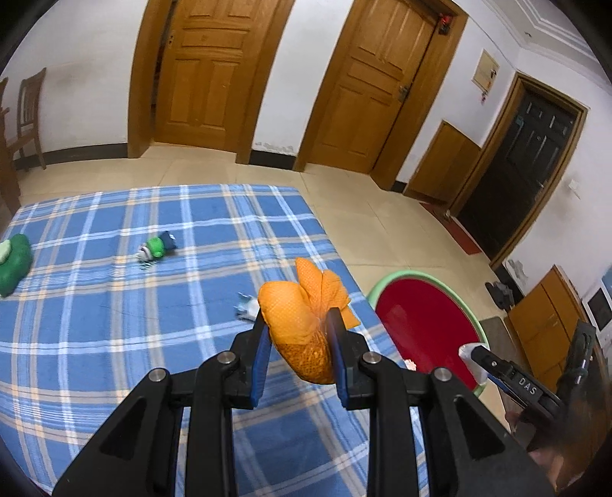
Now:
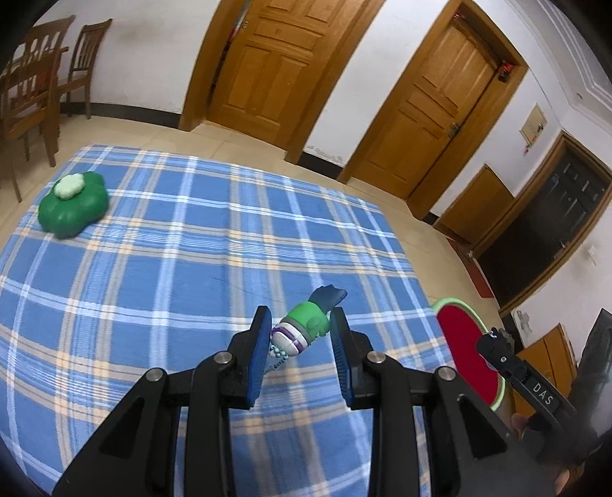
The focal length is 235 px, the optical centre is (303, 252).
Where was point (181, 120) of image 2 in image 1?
[128, 148]
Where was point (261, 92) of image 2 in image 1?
[200, 101]
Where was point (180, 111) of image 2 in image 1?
[126, 140]
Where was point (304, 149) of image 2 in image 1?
[253, 147]
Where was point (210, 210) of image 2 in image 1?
[104, 241]
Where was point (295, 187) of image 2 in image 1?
[192, 193]
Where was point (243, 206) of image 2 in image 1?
[134, 229]
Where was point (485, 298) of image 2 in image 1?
[472, 255]
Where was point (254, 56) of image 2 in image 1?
[186, 68]
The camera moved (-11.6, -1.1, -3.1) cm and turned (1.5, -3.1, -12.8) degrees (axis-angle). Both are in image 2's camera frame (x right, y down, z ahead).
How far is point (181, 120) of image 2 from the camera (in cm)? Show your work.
In image 1: (128, 148)
Lens distortion: too large to triangulate
Depth by eye ~ 140.0 cm
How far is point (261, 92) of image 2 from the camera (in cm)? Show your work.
In image 1: (200, 101)
Lens distortion: too large to triangulate
Depth by eye ~ 152.6 cm
